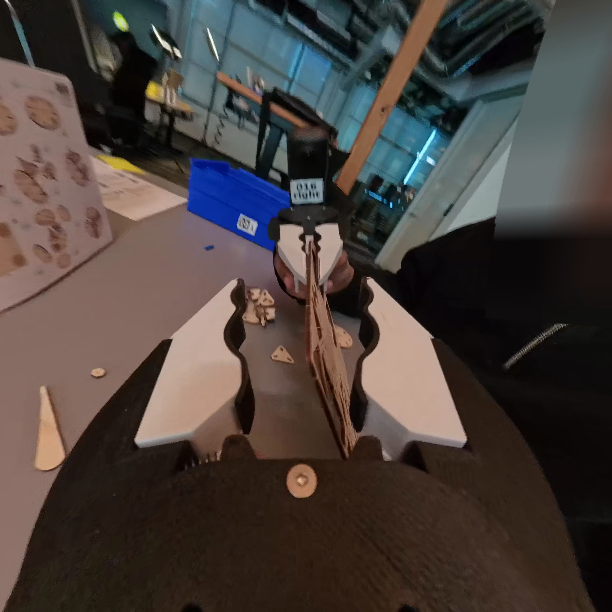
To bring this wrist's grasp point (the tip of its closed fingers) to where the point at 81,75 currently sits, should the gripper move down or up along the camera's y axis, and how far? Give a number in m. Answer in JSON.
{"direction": "up", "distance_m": 0.253}

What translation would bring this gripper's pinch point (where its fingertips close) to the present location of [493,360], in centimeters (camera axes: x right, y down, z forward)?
(21.9, 7.8, 14.6)

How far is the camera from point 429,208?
348.4cm

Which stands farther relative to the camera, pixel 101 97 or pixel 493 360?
pixel 101 97

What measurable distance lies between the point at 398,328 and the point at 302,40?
6.956 meters

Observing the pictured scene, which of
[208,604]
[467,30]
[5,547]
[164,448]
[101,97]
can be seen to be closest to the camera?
[208,604]

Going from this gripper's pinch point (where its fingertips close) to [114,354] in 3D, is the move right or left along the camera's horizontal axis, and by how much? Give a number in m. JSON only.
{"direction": "left", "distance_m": 0.165}

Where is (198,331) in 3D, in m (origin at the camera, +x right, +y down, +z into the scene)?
(-0.040, 0.009, 0.094)

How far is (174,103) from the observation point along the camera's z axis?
3.487 meters

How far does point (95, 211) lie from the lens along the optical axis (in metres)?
0.310

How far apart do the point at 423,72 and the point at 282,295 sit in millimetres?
4541

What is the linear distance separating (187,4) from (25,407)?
282.49 inches

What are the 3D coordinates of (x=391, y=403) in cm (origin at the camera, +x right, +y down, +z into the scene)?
(2.3, 2.6, 6.9)

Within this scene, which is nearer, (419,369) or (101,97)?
(419,369)

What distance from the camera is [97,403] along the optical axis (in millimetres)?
186

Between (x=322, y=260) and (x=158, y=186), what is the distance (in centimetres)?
58.1

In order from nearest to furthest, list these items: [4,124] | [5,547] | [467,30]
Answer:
[5,547] → [4,124] → [467,30]

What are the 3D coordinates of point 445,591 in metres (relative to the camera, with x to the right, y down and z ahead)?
(0.021, 0.042, 0.038)

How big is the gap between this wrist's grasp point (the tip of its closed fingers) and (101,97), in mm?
406

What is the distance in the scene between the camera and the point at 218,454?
0.224 feet

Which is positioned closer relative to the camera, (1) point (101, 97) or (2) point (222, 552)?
(2) point (222, 552)

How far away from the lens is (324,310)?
0.679 feet

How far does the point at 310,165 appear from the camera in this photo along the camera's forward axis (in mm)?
285

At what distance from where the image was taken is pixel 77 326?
0.747 feet

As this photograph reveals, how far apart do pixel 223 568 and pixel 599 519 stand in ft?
1.006

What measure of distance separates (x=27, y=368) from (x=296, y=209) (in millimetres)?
277

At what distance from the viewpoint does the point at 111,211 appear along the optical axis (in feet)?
1.359
